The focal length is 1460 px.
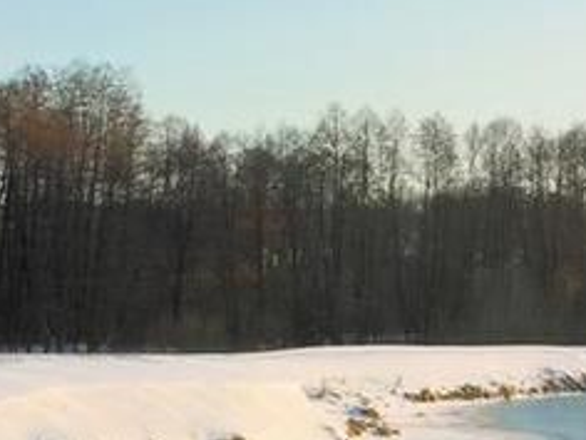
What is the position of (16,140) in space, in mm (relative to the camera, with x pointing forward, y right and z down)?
(79160, -15096, -4347)

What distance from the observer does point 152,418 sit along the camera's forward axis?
31.2m

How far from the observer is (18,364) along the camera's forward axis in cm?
3579

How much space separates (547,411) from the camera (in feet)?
146

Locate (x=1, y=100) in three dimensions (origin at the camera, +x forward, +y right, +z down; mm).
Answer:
(79169, -15910, -6516)

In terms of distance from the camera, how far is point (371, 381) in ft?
149

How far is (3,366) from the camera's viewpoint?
3453 cm

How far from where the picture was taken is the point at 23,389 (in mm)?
30754

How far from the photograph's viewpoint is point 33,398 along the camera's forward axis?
29745 mm

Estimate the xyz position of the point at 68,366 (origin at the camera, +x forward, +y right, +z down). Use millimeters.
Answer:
(36184, -5609, 3659)

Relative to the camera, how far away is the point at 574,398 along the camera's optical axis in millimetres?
50415

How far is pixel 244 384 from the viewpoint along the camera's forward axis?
35.6 m
